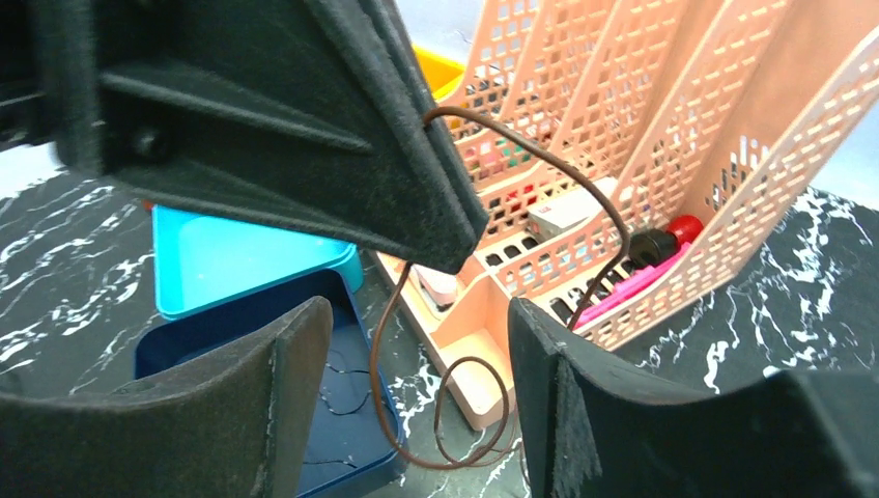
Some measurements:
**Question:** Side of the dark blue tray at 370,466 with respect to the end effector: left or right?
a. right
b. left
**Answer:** b. left

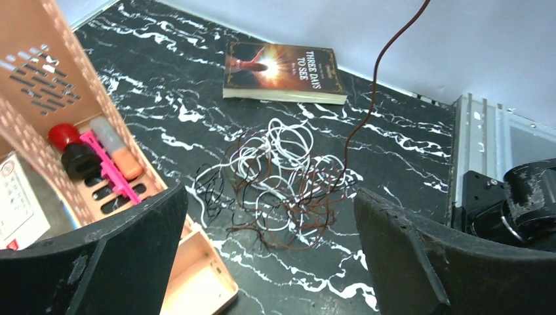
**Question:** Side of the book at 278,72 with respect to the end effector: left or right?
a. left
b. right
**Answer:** b. right

